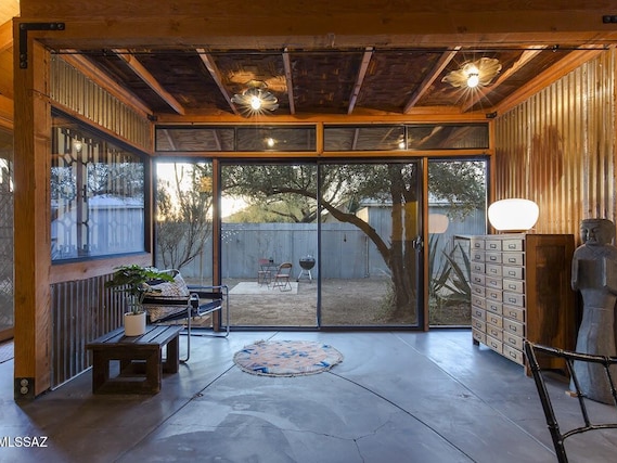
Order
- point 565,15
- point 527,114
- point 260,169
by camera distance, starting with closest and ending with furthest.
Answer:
point 565,15
point 527,114
point 260,169

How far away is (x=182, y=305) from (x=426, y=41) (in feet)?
10.1

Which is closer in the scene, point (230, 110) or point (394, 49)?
point (394, 49)

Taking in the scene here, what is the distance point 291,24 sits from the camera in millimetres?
2480

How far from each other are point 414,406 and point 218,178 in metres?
3.21

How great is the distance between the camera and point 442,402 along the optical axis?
2.42 m

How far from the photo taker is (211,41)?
2507 mm

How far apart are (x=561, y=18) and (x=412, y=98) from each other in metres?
1.53

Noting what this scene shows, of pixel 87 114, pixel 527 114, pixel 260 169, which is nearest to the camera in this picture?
pixel 87 114

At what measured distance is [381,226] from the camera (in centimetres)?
442

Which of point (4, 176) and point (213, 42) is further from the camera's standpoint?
point (4, 176)

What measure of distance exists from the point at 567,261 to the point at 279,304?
430 centimetres

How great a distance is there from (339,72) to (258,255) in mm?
5177

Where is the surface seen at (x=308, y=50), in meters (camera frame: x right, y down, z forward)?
(0.00, -1.48, 2.84)

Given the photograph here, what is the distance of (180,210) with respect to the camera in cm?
445

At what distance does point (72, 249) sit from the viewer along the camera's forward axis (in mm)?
2895

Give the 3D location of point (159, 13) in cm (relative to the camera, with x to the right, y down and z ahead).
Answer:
(-107, -157, 247)

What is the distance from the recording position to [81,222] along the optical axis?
3.04 metres

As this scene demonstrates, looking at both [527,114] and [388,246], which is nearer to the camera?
[527,114]

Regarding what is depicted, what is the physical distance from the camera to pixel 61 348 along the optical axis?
2.64 m

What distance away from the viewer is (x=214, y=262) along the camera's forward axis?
4232mm

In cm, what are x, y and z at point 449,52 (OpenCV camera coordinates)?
(116, -148, 290)

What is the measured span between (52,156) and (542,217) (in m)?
4.35
